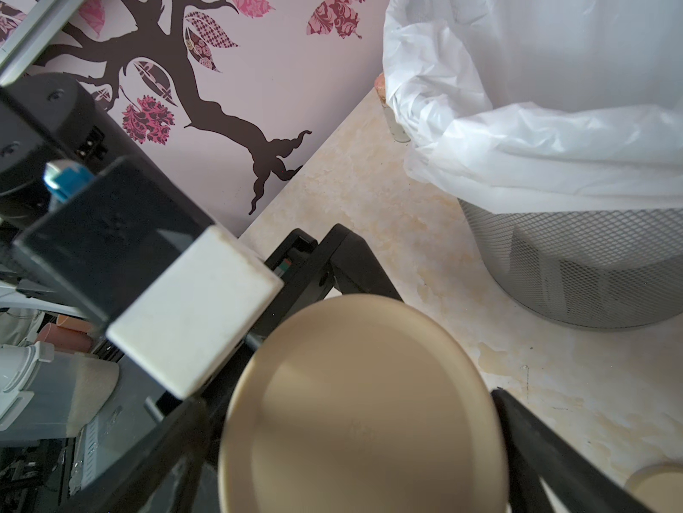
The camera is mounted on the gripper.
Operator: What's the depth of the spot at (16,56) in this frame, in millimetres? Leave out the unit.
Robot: 409
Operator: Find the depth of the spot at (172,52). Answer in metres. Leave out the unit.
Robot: 0.511
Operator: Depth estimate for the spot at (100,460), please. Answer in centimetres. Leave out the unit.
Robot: 61.1
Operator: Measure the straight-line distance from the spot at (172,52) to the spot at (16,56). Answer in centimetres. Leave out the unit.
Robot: 20.5
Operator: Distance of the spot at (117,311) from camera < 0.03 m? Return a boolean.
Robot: False
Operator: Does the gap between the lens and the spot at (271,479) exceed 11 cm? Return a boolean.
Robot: False
